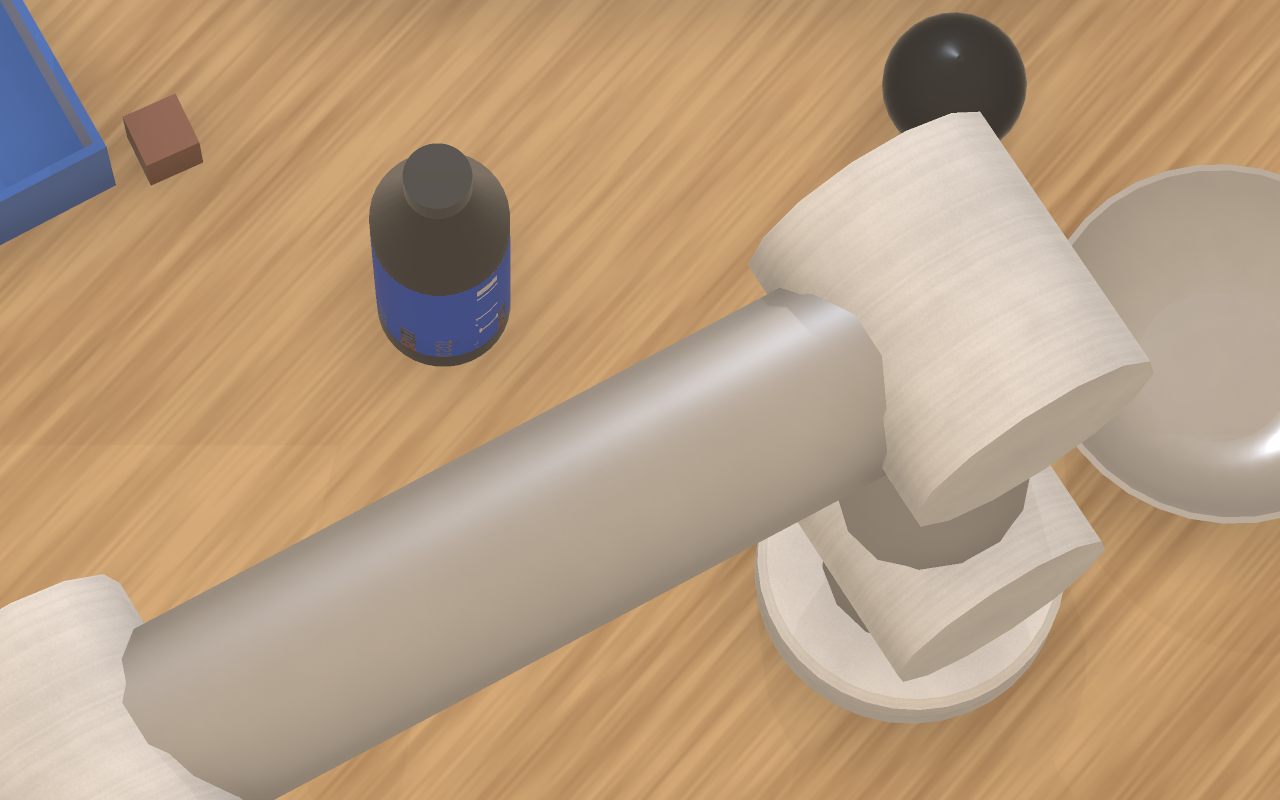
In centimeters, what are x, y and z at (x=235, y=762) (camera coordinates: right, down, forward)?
(-14.7, 13.2, 170.1)

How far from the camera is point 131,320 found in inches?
85.33

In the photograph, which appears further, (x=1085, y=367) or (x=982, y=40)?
(x=982, y=40)

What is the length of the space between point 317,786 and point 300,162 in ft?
0.980

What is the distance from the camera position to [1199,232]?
2.177 metres

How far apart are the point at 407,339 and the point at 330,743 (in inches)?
17.94

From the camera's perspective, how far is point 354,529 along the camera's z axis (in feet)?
5.637

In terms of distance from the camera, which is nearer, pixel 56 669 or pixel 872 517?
pixel 56 669

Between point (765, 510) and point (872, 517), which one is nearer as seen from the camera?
point (765, 510)

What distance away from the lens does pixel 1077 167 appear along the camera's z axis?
2.201 meters

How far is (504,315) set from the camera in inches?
84.65

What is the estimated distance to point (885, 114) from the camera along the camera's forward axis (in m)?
2.207

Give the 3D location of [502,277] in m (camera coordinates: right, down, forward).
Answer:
(-0.062, -0.055, 2.094)

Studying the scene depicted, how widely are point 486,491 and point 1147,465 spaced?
52.2 centimetres

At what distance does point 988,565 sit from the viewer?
195.9 cm

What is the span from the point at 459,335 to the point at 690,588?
0.513 ft

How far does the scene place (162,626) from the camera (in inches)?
67.64
